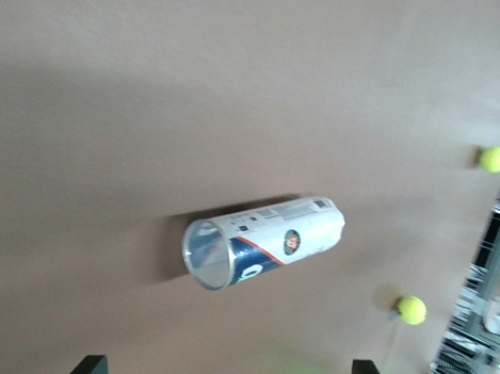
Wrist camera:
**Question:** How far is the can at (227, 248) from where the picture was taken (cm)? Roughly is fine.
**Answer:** 40 centimeters

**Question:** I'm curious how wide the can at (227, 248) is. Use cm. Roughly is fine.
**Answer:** 7 centimeters

